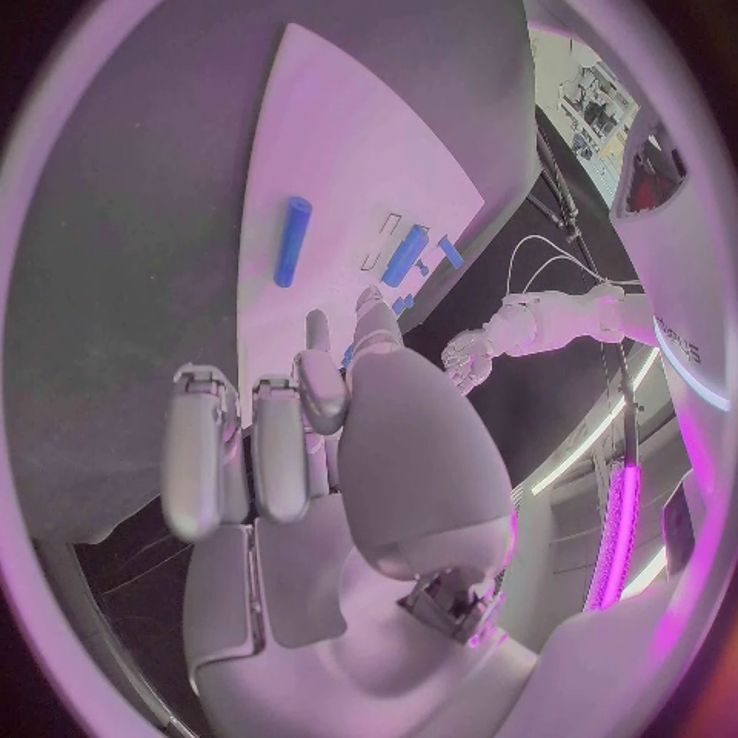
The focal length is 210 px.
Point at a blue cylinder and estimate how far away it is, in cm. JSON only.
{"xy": [299, 211], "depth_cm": 9.9}
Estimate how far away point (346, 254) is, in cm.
17.6
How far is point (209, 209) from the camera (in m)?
0.08
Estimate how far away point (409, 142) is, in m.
0.12
